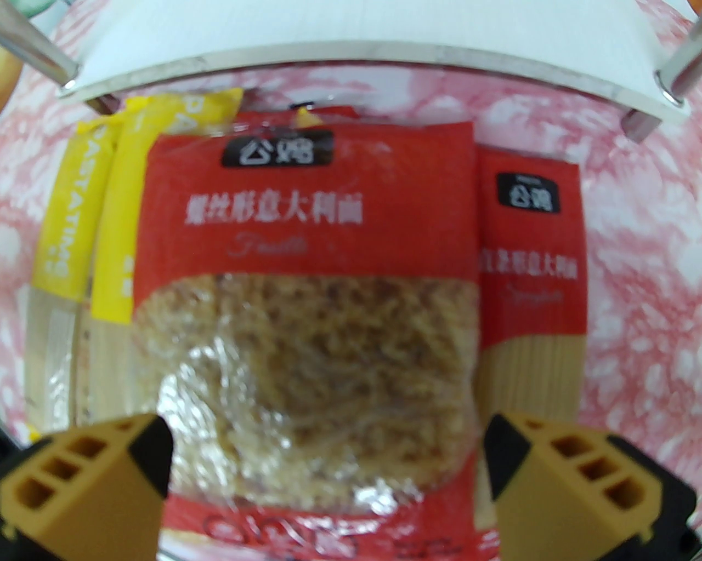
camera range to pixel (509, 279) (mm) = 164
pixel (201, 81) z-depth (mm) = 262
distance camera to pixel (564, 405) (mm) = 152
